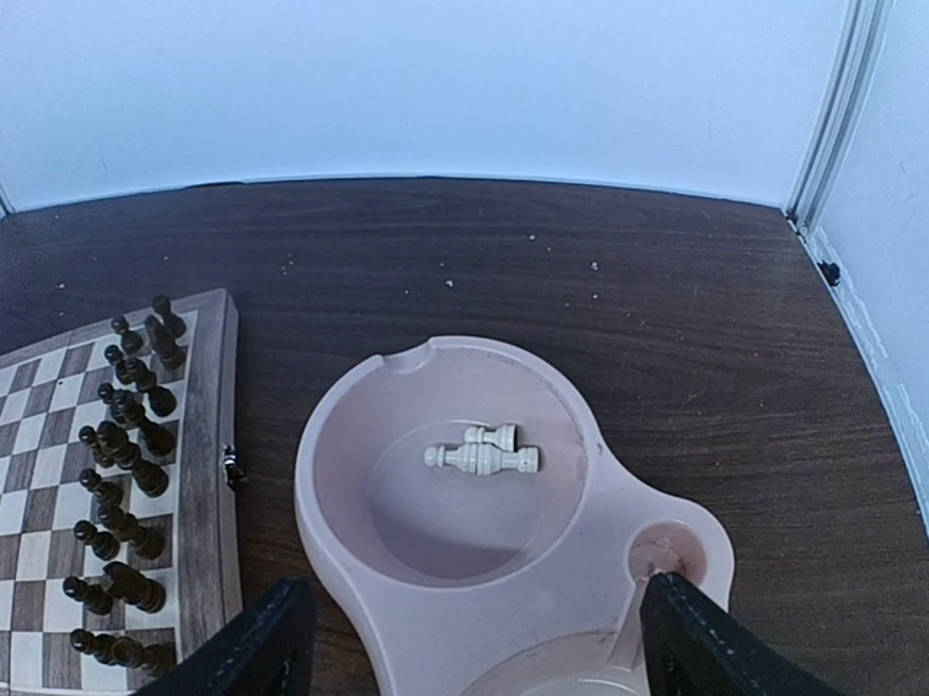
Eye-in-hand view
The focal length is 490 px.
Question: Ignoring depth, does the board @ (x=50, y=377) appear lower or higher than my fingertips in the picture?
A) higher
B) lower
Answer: A

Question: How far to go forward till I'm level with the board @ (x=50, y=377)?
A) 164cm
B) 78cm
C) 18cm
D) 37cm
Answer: C

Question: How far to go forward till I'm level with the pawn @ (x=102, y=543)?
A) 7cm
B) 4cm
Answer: A

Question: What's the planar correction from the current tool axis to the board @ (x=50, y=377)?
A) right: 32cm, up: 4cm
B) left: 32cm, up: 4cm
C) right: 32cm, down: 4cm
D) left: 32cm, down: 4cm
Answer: D

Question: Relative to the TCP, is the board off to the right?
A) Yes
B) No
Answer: B

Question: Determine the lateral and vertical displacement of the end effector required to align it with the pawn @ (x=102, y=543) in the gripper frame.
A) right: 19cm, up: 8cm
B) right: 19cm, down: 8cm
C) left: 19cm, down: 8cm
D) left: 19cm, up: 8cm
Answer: C

